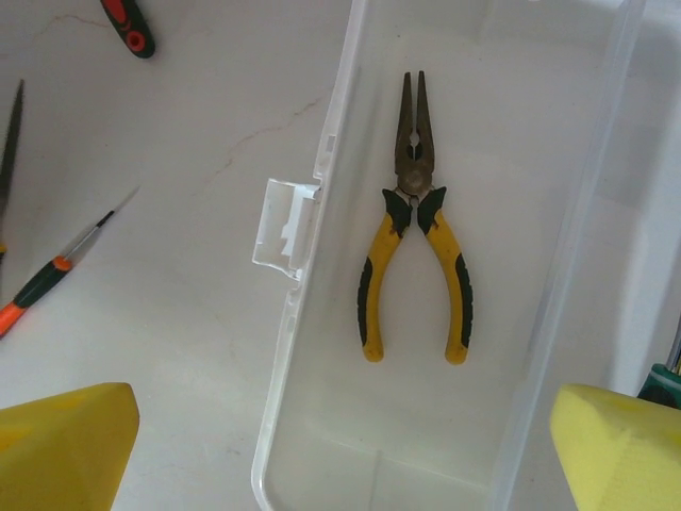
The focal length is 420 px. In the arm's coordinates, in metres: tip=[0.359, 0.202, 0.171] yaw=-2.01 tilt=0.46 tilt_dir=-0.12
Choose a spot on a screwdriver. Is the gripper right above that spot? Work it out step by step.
Screwdriver: pixel (55, 270)
Going straight down, the gripper lands at: (382, 306)
Gap right in the image ~ -0.216 m
Gap up in the image ~ 0.018 m
Image right, in the arm's axes = (cos(yaw), sin(yaw)) = (cos(-2.01), sin(-2.01)) = (-0.425, -0.905)
Image up, in the arm's axes = (-sin(yaw), cos(yaw)) = (0.905, -0.425)
Move = gap right * image right + gap up * image up = -0.216 * (-0.425, -0.905) + 0.018 * (0.905, -0.425) = (0.108, 0.188) m
New position = tip + move = (0.359, 0.202) + (0.108, 0.188) = (0.467, 0.390) m
Distance to move = sqrt(0.108**2 + 0.188**2) = 0.217 m
Lined up (within 0.02 m)? 0.217 >= 0.02, so no
